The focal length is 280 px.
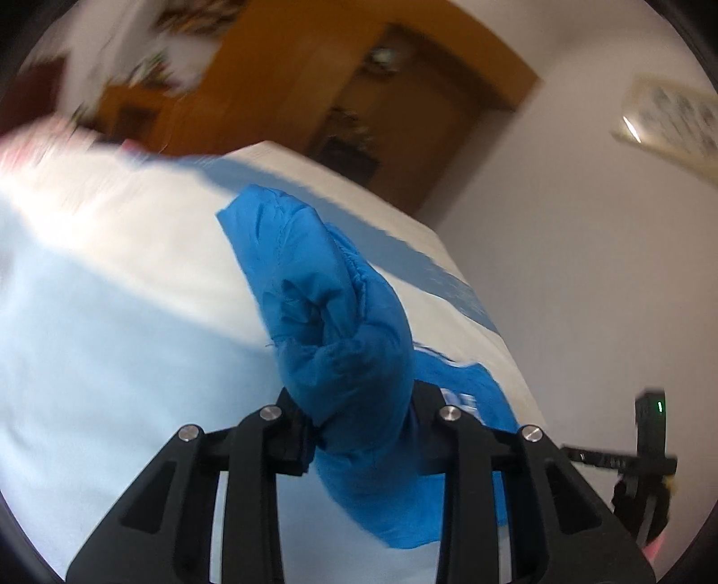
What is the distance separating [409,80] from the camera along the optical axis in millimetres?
1953

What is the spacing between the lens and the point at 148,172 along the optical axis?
1.289 feet

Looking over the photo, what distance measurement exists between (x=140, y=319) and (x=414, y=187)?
112.31 inches

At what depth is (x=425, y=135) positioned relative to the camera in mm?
2356

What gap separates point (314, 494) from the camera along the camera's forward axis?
186 millimetres

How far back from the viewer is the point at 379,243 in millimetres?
759

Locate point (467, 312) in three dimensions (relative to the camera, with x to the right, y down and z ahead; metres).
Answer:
(0.307, 0.050, 0.746)

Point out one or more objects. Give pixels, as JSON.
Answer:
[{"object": "jacket", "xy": [341, 332]}, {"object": "bed", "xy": [112, 315]}]

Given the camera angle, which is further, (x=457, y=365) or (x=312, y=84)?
(x=312, y=84)

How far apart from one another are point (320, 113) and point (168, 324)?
2.013 metres

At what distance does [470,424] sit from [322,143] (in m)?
2.320

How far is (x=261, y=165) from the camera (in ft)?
2.511

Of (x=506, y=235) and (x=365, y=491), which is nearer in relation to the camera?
(x=365, y=491)

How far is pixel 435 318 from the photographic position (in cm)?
59.4

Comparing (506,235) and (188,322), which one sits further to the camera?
(506,235)

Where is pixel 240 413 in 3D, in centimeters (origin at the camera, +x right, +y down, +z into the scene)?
(-10.7, 10.5, 21.3)

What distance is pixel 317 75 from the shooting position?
4.938 feet

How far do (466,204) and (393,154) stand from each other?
96.0 cm
